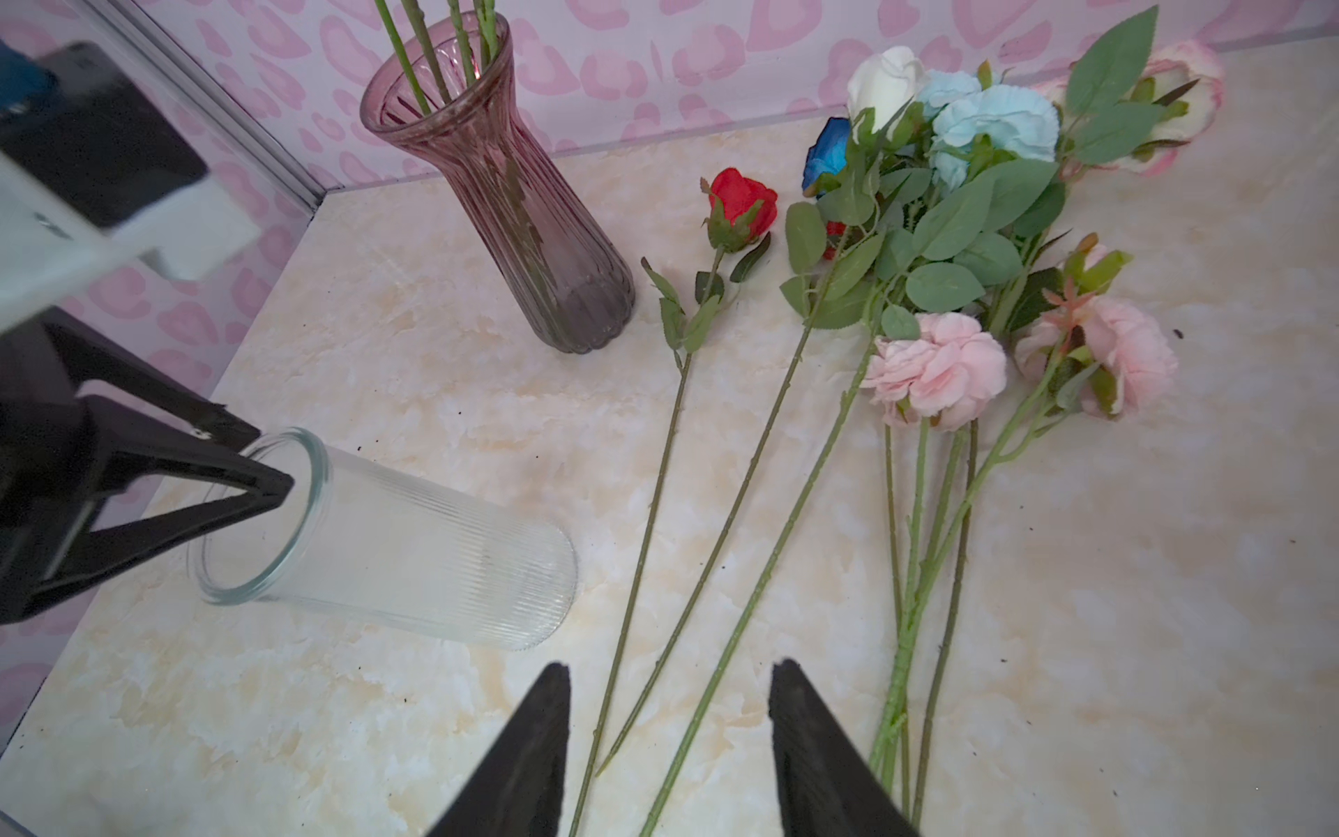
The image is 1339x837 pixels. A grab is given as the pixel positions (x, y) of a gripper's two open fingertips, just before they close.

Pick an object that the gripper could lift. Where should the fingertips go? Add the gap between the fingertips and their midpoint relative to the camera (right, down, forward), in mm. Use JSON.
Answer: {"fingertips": [[660, 366], [736, 294]], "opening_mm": 87, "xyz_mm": [28, -70, 391]}

